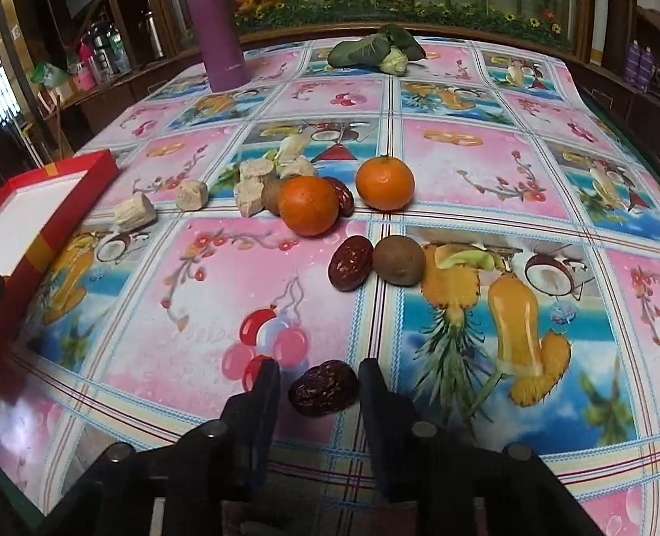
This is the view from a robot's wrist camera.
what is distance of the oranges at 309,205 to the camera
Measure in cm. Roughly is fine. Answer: 17 cm
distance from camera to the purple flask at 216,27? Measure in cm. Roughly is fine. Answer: 35 cm
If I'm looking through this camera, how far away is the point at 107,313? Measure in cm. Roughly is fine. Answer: 16 cm
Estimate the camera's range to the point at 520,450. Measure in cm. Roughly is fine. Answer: 6 cm
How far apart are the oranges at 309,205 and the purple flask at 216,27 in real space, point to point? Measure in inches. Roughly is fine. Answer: 16 in
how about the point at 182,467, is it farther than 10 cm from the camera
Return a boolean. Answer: false
